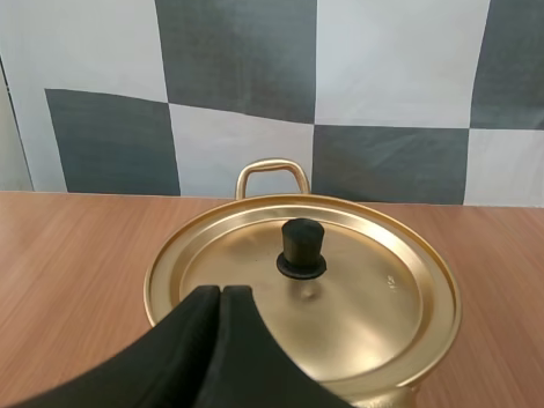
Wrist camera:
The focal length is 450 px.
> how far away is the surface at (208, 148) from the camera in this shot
About 0.474m.
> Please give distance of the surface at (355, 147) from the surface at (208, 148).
Estimated: 0.152m.
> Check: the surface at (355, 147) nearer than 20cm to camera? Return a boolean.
false
